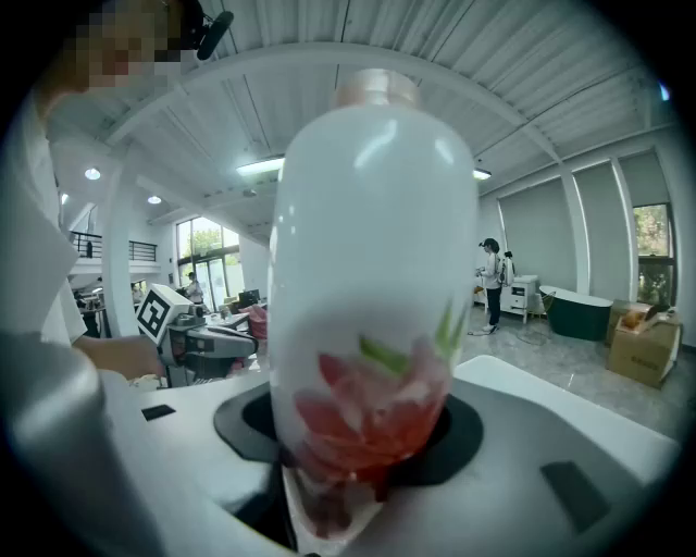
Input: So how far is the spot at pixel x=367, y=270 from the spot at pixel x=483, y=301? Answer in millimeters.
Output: 4958 mm.
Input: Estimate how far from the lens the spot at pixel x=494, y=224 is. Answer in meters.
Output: 3.115 m.
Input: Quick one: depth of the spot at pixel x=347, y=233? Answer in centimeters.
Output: 8.4 cm.
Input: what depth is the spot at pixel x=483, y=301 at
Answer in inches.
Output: 139.6 in.
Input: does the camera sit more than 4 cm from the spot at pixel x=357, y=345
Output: Yes.
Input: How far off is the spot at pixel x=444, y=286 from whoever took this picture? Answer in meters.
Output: 0.085 m.
